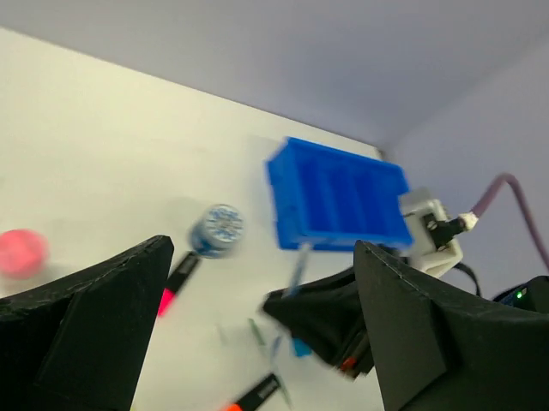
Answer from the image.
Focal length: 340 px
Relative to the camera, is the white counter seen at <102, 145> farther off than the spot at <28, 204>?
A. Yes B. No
A.
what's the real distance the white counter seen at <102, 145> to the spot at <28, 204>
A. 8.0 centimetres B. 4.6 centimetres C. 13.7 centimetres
C.
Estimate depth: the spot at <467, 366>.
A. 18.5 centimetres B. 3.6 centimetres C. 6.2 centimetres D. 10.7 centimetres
C.
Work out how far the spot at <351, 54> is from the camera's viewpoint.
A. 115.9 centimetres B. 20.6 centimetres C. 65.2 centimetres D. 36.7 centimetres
C.
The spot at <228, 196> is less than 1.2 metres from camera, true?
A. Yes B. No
A.
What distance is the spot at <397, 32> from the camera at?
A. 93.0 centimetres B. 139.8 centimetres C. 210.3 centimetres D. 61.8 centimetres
D.
